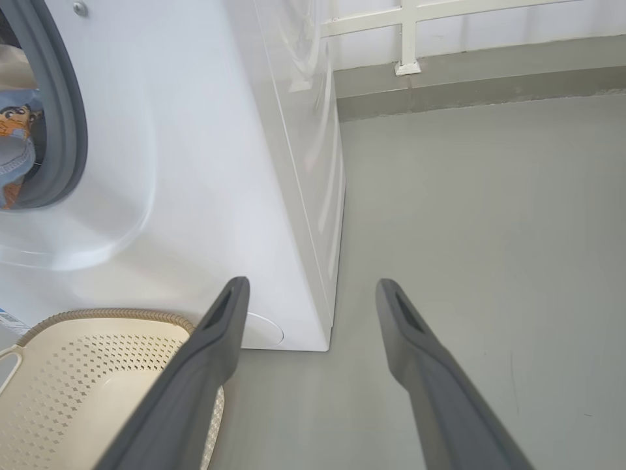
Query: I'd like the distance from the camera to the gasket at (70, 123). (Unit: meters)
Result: 0.237 m.
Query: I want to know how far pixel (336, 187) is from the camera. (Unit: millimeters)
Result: 545 mm.
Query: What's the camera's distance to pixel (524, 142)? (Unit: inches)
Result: 27.2 in.
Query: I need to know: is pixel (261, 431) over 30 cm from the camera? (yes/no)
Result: Yes.
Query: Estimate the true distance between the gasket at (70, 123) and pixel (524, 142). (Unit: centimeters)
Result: 80.0 cm.
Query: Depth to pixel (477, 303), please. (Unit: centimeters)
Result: 45.7 cm.
